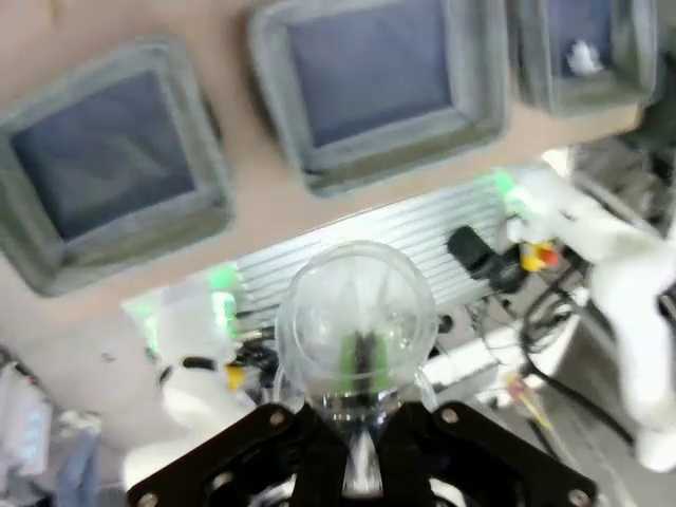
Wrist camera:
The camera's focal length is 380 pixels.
Input: How far is the cup near x=358, y=318 from the spot at pixel x=176, y=63 (cm)? Leave out the unit.
Output: 29.0
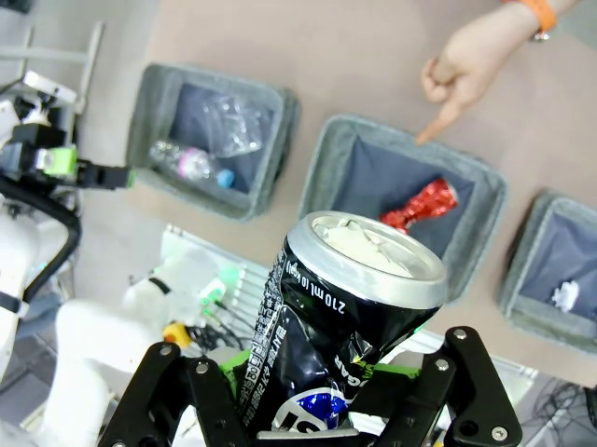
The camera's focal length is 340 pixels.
Input: How far is the spot at pixel x=184, y=81 from the dark can near x=350, y=318 (cm)? Leave out the unit.
Output: 63.1
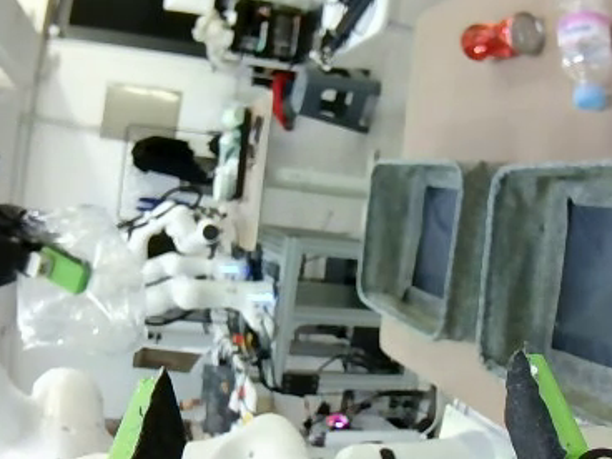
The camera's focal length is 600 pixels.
Input: How far is the crushed red can near x=501, y=37 from the spot at pixel x=403, y=47 (cm)? Leave out the unit.
Output: 289.3
